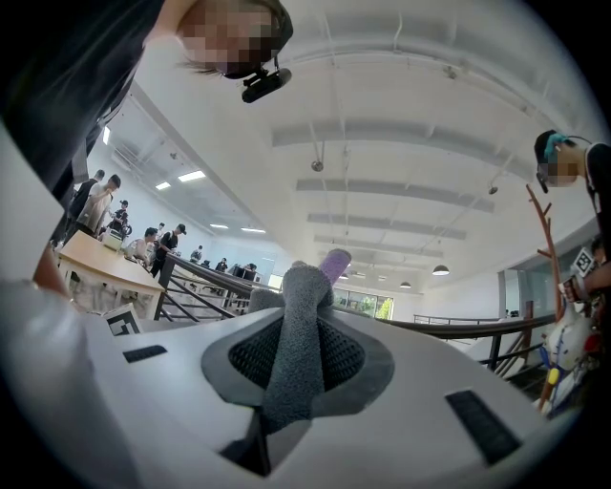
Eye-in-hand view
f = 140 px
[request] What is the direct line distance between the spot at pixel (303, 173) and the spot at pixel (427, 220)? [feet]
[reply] 12.8 ft
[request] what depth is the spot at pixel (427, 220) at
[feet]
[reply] 11.6 ft
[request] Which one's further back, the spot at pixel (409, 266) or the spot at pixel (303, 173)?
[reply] The spot at pixel (409, 266)
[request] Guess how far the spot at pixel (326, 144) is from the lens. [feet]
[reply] 7.5 ft
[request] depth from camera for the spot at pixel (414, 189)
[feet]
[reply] 9.3 ft
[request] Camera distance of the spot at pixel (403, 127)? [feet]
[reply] 5.5 ft
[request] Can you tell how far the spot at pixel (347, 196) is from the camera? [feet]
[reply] 12.2 ft
